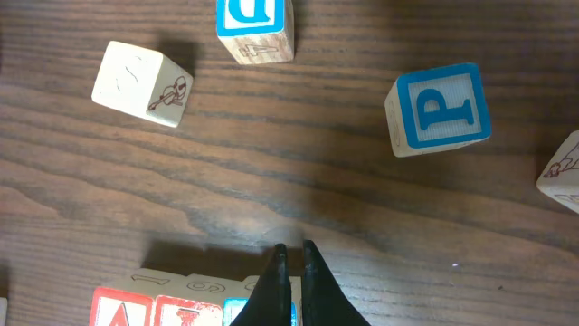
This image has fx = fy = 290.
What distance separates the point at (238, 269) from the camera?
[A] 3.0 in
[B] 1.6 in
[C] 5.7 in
C
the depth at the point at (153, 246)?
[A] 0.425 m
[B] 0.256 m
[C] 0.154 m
C
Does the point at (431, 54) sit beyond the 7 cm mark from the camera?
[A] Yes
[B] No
A
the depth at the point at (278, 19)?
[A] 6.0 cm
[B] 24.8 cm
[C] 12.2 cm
C
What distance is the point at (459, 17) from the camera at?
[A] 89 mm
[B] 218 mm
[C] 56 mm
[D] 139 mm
D
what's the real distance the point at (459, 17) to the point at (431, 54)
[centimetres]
2.2 cm
